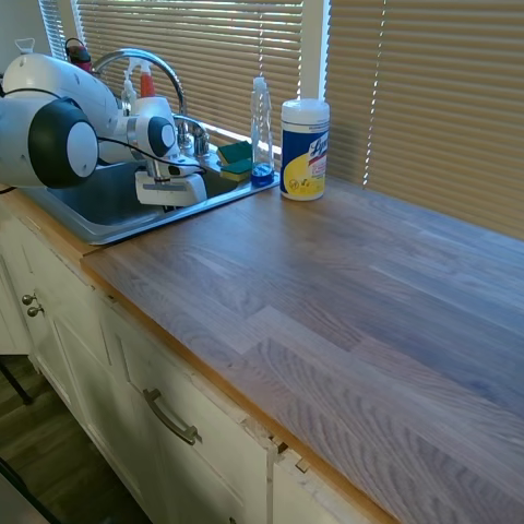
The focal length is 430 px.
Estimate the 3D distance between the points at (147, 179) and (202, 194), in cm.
15.5
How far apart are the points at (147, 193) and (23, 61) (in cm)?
52.8
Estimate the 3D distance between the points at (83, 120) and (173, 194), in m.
0.503
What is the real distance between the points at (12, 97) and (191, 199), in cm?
50.9
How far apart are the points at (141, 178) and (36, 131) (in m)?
0.583
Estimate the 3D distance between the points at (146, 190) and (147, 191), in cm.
0.4
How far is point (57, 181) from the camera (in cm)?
52.9
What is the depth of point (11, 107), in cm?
50.6
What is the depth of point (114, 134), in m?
0.885
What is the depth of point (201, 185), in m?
1.011
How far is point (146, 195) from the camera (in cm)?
108.7
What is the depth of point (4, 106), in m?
0.507
